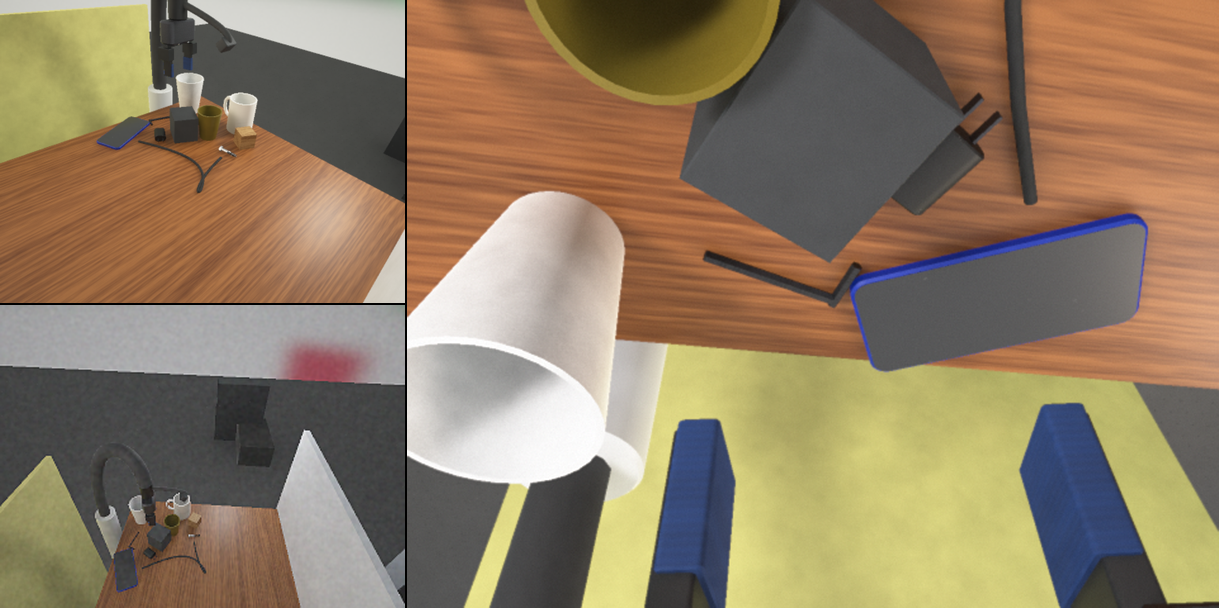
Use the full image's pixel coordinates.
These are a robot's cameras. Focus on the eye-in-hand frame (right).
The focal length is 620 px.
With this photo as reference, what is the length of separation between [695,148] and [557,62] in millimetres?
92

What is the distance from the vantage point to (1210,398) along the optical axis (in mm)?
1896

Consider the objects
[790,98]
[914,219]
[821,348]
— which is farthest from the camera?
[821,348]

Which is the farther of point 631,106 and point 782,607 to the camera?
point 782,607

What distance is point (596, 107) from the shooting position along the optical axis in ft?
0.881

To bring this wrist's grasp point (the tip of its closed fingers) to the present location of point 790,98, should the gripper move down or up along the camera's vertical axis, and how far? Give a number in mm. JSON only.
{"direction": "up", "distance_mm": 95}

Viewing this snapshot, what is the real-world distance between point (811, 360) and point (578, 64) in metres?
0.688

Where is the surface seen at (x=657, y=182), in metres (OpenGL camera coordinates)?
(-0.074, 0.058, -0.295)

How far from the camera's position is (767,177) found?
21.3 centimetres

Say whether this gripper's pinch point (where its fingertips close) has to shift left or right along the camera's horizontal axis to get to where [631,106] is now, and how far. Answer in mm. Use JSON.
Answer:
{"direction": "left", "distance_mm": 93}

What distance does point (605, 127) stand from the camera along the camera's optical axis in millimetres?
275

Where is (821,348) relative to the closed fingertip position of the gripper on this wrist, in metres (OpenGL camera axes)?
(-0.009, 0.004, -0.242)

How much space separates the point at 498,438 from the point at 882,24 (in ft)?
0.755

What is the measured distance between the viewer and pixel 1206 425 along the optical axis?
199.2cm

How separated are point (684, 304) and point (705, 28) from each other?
0.170 metres

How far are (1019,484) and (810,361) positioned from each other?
306 millimetres

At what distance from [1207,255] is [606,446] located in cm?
37.4

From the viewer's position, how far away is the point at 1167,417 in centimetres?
195.1

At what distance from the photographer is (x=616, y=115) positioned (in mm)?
272

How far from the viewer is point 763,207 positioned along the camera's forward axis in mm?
221

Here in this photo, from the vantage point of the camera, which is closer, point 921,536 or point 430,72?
point 430,72

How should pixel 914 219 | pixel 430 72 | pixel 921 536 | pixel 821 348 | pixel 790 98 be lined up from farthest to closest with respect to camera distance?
pixel 921 536, pixel 821 348, pixel 914 219, pixel 430 72, pixel 790 98

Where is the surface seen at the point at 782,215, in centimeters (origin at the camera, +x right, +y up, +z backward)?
(-1.1, 3.2, -22.4)

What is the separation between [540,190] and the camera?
0.294m

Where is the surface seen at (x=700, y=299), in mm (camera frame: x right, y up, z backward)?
(-63, 2, -344)

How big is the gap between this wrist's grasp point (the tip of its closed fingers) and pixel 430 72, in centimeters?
24.8

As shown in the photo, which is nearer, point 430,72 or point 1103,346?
point 430,72
